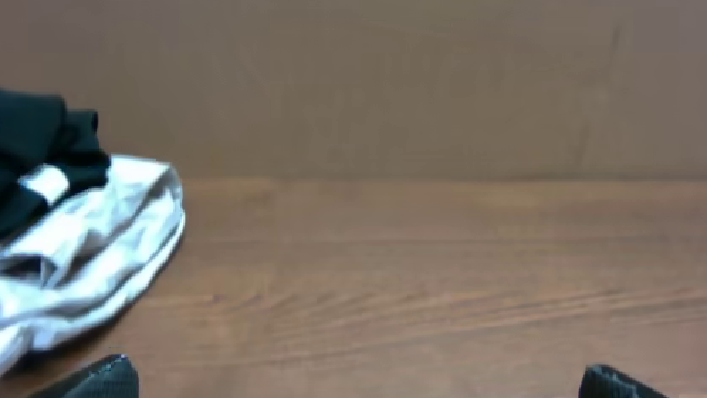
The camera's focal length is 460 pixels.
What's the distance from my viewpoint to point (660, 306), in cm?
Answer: 40.2 centimetres.
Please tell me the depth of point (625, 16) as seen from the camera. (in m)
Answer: 0.556 metres.
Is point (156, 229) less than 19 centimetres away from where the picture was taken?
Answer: No.
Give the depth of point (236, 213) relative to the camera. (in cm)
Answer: 53.1 centimetres.
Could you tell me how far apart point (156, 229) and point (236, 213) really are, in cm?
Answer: 10.6 centimetres.
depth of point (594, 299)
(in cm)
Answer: 40.7 centimetres.
